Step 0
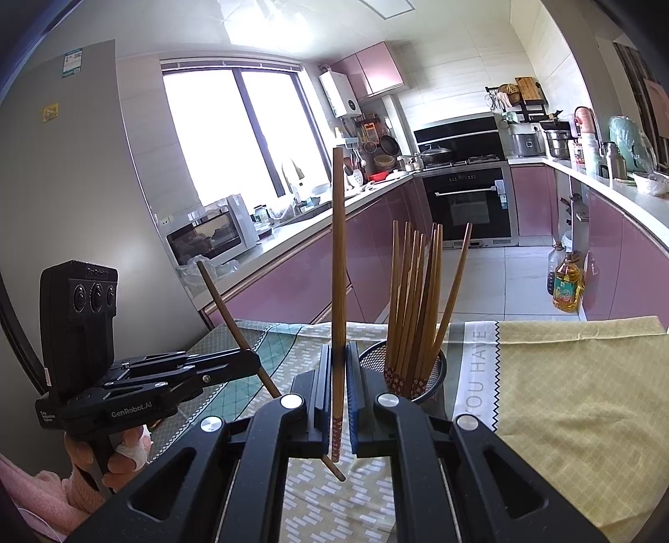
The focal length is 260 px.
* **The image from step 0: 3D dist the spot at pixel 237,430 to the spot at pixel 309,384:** 0.031 m.
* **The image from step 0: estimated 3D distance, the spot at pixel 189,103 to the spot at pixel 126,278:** 1.436 m.
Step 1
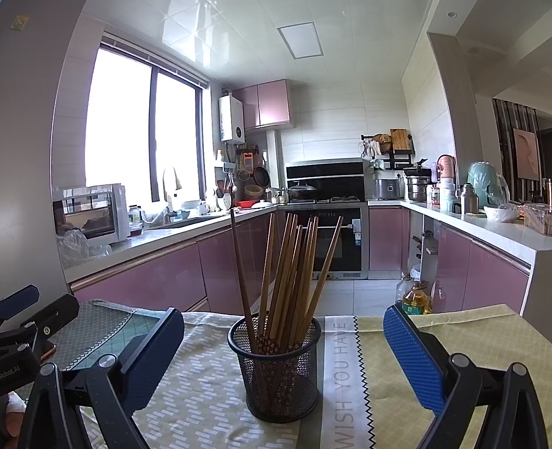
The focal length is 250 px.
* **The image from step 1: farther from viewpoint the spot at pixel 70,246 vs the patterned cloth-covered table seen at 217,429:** The spot at pixel 70,246.
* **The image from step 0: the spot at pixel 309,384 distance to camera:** 0.089 m.
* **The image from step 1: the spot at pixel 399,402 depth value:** 0.187 m.
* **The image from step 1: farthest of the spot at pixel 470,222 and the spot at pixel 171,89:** The spot at pixel 171,89.
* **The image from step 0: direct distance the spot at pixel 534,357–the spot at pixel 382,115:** 2.912 m.
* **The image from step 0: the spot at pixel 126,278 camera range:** 0.455 m.
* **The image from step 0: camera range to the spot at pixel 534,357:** 0.245 m.
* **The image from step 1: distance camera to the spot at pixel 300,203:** 2.423 m.
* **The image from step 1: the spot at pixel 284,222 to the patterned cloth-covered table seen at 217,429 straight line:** 2.318 m.
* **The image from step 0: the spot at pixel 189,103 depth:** 1.129 m.
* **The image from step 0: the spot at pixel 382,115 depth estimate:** 2.337 m.
